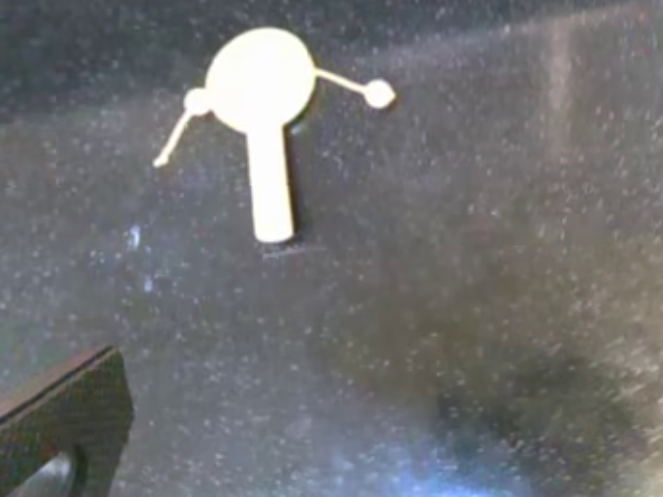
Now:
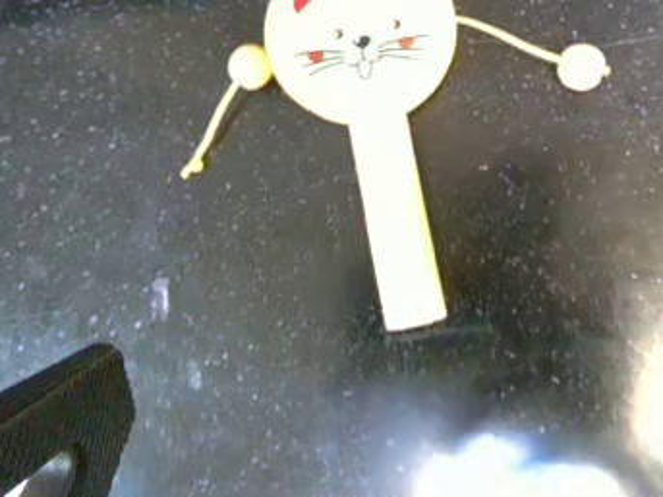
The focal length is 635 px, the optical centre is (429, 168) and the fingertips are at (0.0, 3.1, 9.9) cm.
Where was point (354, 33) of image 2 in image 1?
[252, 80]
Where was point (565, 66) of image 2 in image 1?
[369, 94]
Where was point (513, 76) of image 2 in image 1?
[345, 103]
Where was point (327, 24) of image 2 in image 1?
[239, 75]
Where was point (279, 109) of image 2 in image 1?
[215, 127]
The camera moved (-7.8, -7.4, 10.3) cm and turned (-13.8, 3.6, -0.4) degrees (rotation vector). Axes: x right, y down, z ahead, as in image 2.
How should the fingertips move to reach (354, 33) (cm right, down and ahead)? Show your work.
In image 1: (252, 80)
Lens distortion: small
Without the rotation = (252, 80) rotated by (13.8, -3.6, 0.4) degrees = (196, -90)
Disparity in x = 196 − 354 = -158 px
Pixels from centre = 196 − 429 = -233 px
Depth = (focal length × move right − pixels from centre × move ahead) ÷ disparity = (635 × (-7.8) − (-233) × 10.3) ÷ (-158) = (-4953 − (-2399.9)) ÷ (-158) = -2553.1 ÷ (-158) = 16.2 cm
Right of the camera = (x − centre x) × depth ÷ focal length = (354 − 429) × 16.2 ÷ 635 = -1.9 cm
Down from the camera = (y − centre y) × depth ÷ focal length = (33 − 168) × 16.2 ÷ 635 = -3.4 cm
From the fingertips = (right, down, depth) − fingertips = (-1.9, -3.4, 16.2) − (0.0, 3.1, 9.9) = (-1.9, -6.5, 6.3) cm
If I closed now, would that point be between the fingertips? no
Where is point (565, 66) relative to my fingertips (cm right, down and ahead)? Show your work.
In image 1: (369, 94)
Lens distortion: small
Without the rotation = (369, 94) rotated by (13.8, -3.6, 0.4) degrees = (324, -71)
Disparity in x = 324 − 565 = -241 px
Pixels from centre = 324 − 429 = -105 px
Depth = (focal length × move right − pixels from centre × move ahead) ÷ disparity = (635 × (-7.8) − (-105) × 10.3) ÷ (-241) = (-4953 − (-1081.5)) ÷ (-241) = -3871.5 ÷ (-241) = 16.1 cm
Right of the camera = (x − centre x) × depth ÷ focal length = (565 − 429) × 16.1 ÷ 635 = 3.4 cm
Down from the camera = (y − centre y) × depth ÷ focal length = (66 − 168) × 16.1 ÷ 635 = -2.6 cm
From the fingertips = (right, down, depth) − fingertips = (3.4, -2.6, 16.1) − (0.0, 3.1, 9.9) = (3.4, -5.7, 6.2) cm
If I closed now, would that point be between the fingertips? no
